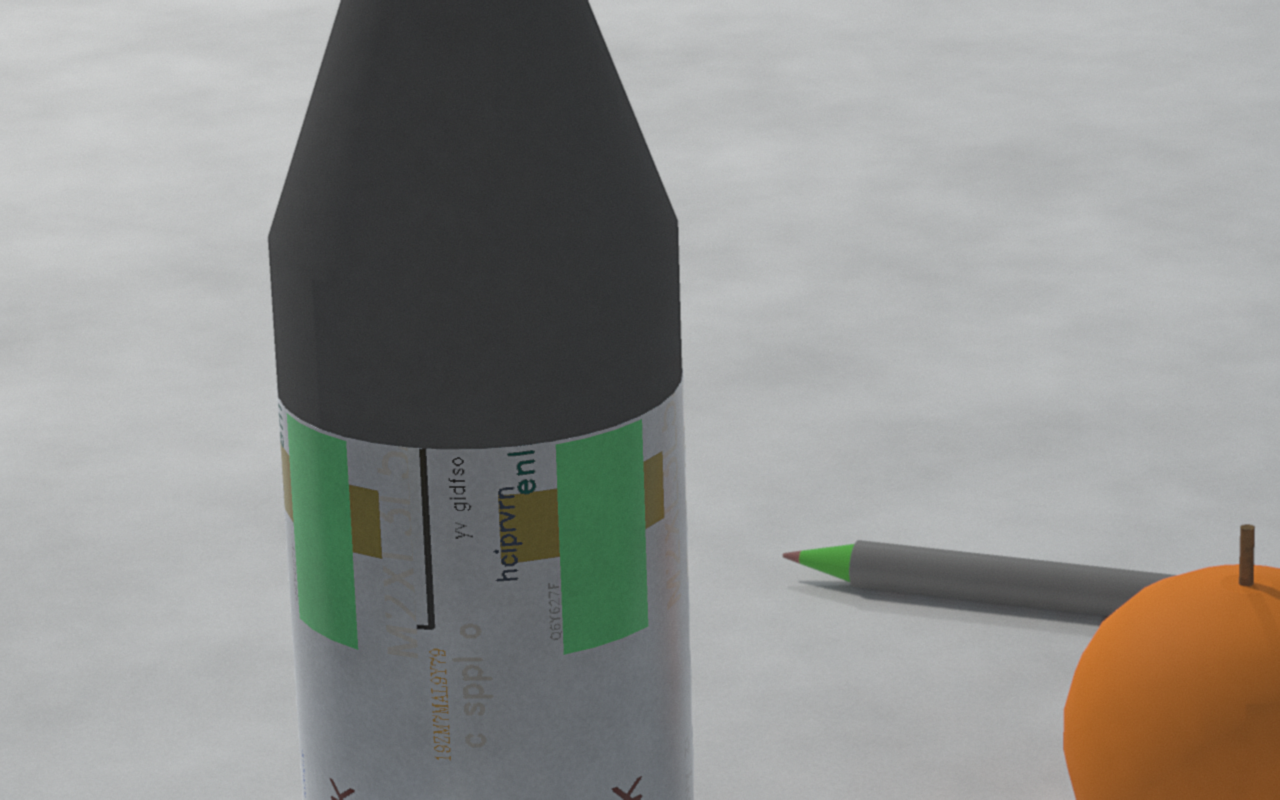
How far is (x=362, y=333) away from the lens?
56.1 centimetres

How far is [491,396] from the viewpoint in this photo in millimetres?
561

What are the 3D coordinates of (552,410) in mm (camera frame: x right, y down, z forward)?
(-12, 1, 564)

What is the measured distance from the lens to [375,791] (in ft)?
1.926

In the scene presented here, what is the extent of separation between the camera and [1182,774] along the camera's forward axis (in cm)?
64.6

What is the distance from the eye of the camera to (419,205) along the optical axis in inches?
21.89

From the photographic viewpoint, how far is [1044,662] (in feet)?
2.526

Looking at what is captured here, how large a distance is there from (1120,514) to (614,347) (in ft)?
0.968

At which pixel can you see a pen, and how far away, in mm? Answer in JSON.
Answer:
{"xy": [979, 576], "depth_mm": 793}

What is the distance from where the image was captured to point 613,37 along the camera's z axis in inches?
47.87

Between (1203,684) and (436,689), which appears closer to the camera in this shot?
(436,689)

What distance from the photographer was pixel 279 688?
0.769 m

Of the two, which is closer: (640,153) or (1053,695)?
(640,153)

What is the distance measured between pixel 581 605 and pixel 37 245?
0.490 m

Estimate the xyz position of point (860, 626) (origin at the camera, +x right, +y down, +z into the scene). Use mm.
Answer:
(44, 45, 789)

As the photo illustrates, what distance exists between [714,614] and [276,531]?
0.105 meters

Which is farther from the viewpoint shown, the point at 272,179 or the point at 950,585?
the point at 272,179

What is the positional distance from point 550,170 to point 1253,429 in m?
0.361
